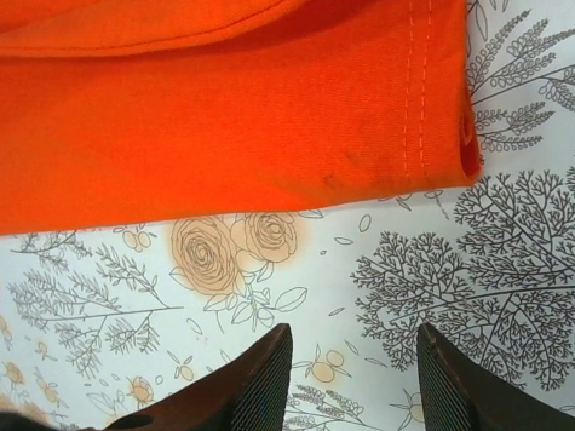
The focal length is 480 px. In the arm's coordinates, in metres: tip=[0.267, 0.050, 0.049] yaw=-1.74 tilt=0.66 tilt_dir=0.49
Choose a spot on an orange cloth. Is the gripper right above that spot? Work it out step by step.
Orange cloth: pixel (134, 98)
Going straight down, the gripper lands at: (398, 289)
Gap right in the picture ≈ -0.114 m
Gap up in the picture ≈ 0.069 m
Picture right, in the arm's axes = (cos(yaw), sin(yaw)) = (cos(-1.74), sin(-1.74)) = (-0.168, -0.986)
Picture up, in the arm's axes = (-sin(yaw), cos(yaw)) = (0.986, -0.168)
Move = gap right × picture right + gap up × picture up = -0.114 × (-0.168, -0.986) + 0.069 × (0.986, -0.168) = (0.087, 0.101) m
Goal = tip + move = (0.267, 0.050) + (0.087, 0.101) = (0.354, 0.151) m
Length of the move = √(0.087² + 0.101²) = 0.133 m
Lined up (within 0.02 m)? 0.133 ≥ 0.02, so no
